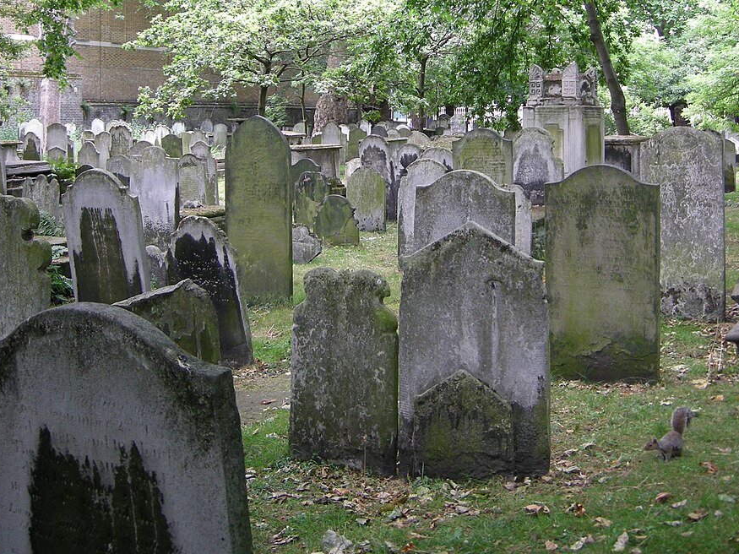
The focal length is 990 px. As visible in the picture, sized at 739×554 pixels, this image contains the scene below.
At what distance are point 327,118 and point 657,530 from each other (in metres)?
29.6

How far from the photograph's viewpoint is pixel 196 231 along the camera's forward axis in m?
8.44

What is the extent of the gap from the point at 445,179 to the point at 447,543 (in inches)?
193

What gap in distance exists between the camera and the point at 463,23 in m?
15.5

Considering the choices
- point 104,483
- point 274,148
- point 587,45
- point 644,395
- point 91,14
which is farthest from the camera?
point 91,14

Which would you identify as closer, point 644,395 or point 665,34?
point 644,395

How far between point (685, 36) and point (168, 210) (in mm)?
31722

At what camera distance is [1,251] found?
253 inches

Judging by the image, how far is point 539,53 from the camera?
1695 cm

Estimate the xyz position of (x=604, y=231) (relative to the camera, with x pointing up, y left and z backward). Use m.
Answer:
(0.33, -1.69, -7.17)

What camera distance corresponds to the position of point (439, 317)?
17.6 ft

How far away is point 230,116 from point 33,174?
2832 cm

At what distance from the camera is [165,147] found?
23.7 metres

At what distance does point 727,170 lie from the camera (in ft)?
66.5

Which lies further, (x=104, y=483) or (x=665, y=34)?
(x=665, y=34)

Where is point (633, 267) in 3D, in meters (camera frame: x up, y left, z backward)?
(0.07, -1.87, -7.08)

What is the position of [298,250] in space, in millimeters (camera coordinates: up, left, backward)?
(355, 948, -13199)

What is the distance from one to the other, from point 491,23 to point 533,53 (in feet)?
10.1

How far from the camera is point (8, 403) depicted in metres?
3.62

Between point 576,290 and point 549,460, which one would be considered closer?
point 549,460

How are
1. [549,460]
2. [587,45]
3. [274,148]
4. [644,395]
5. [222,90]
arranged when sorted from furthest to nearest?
[222,90] → [587,45] → [274,148] → [644,395] → [549,460]

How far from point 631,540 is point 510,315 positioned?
4.36 feet

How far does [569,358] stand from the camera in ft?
24.3
